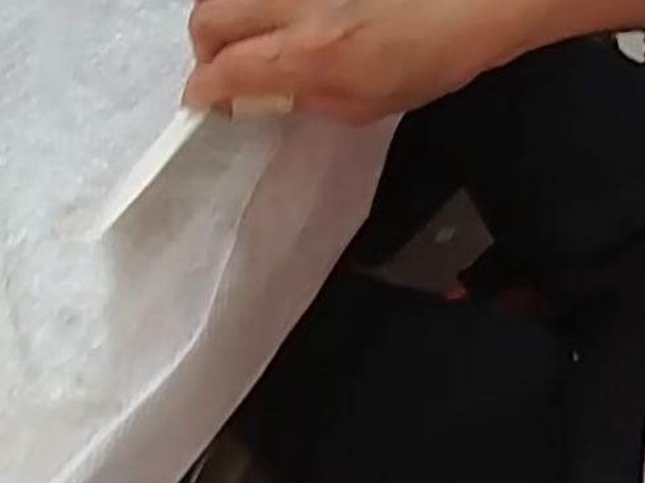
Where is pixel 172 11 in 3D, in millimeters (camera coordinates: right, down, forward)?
(-70, -107, 350)

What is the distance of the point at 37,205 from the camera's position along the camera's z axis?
0.311 metres

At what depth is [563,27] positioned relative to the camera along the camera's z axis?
11.47 inches

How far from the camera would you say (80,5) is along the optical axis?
13.68 inches

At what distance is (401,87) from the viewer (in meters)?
0.288

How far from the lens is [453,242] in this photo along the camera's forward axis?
3.492ft

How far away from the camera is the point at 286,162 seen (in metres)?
0.333

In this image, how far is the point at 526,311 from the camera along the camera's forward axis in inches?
19.20

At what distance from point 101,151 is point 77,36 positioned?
0.204 ft

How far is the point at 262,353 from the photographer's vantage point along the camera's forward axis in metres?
0.357

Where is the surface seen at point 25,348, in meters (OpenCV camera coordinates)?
(-0.108, 0.038, 0.289)

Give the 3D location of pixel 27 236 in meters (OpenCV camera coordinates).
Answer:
(-0.116, -0.003, 0.306)

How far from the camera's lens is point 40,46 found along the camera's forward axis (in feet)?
1.113

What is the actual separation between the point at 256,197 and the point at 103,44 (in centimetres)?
10.0
